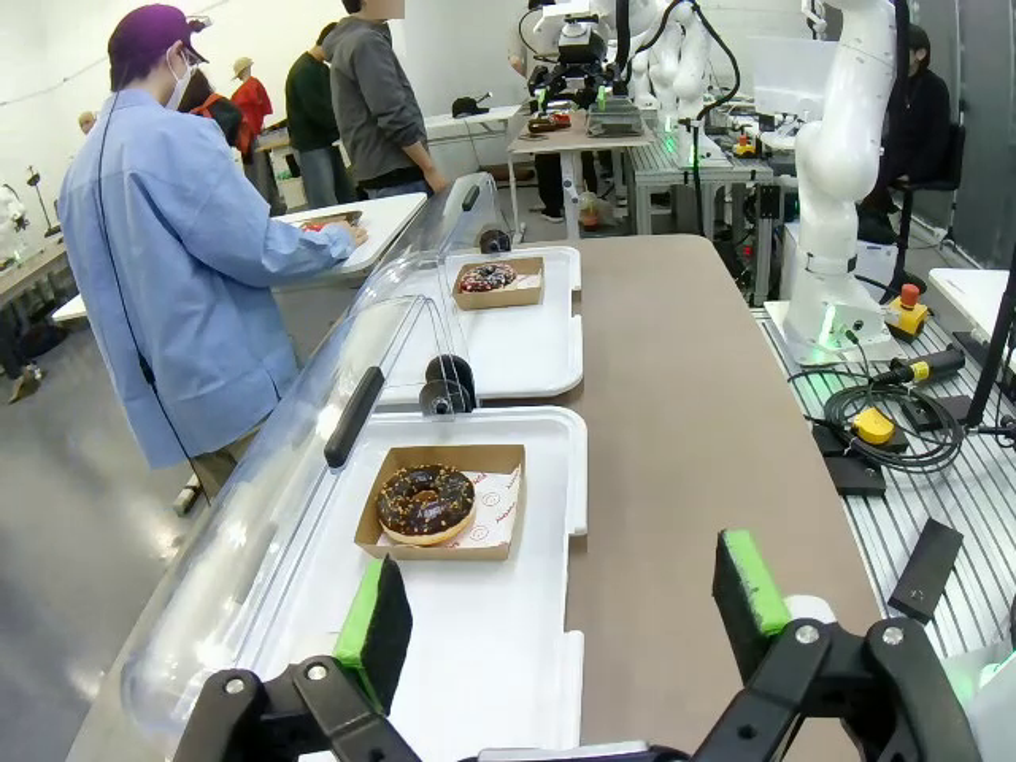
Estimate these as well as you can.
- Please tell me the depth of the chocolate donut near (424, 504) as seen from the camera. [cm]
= 51.9
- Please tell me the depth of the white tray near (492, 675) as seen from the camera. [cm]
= 39.1
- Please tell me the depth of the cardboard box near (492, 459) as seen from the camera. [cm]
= 57.1
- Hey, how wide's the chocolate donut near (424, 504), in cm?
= 9.0
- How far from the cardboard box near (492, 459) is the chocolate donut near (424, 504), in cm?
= 8.8
